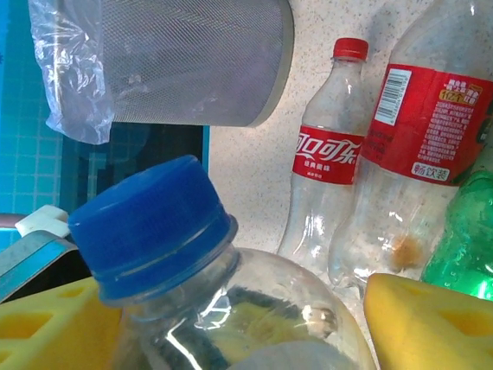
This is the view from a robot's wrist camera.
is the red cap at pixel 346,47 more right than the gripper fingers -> Yep
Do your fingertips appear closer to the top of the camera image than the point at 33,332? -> Yep
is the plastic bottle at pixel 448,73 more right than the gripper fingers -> Yep
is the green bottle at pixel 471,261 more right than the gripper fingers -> Yep
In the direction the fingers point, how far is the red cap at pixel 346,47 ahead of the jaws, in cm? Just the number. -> 24.4
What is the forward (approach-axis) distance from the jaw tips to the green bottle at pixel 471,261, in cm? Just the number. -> 6.8
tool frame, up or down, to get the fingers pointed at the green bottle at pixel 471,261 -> down
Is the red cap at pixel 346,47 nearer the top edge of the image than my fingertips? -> Yep
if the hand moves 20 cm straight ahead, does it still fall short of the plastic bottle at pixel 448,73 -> Nope
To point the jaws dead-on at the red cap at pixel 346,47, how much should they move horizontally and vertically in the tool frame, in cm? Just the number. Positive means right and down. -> 9.3, -3.4
